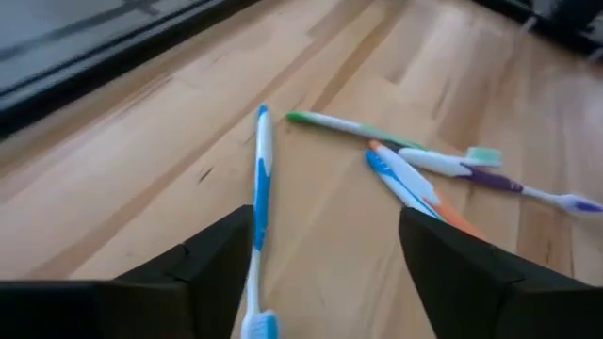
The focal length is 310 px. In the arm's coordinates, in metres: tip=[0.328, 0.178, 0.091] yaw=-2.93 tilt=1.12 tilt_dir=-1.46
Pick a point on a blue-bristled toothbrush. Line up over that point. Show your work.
Blue-bristled toothbrush: at (260, 321)
Going straight down, the gripper lands at: (291, 306)
Gap right in the image: about -0.017 m
Gap up in the image: about -0.012 m
Image right, in the arm's axes = (cos(yaw), sin(yaw)) = (cos(-2.93), sin(-2.93)) = (-0.978, -0.210)
Image up, in the arm's axes = (-sin(yaw), cos(yaw)) = (0.210, -0.978)
Move = gap right * image right + gap up * image up = -0.017 * (-0.978, -0.210) + (-0.012) * (0.210, -0.978) = (0.014, 0.015) m
New position = tip + move = (0.328, 0.178) + (0.014, 0.015) = (0.342, 0.193) m
Length of the move = sqrt(0.014^2 + 0.015^2) = 0.021 m
Lined up to begin with (within 0.02 m)? 0.021 >= 0.02, so no
